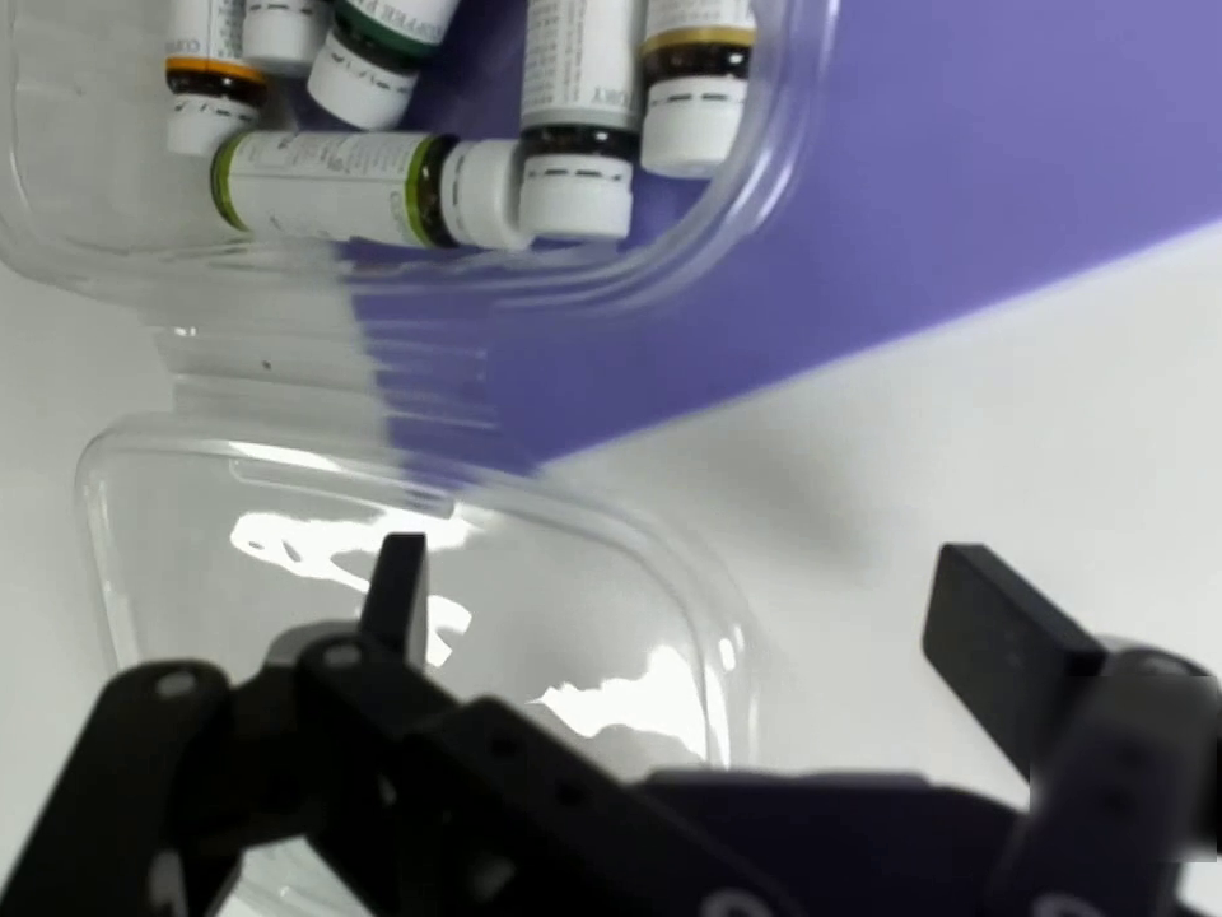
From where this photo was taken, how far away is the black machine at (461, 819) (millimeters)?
88

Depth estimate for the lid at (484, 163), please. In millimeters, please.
187

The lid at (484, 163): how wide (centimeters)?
1.7

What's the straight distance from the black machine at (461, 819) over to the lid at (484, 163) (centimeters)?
13.6

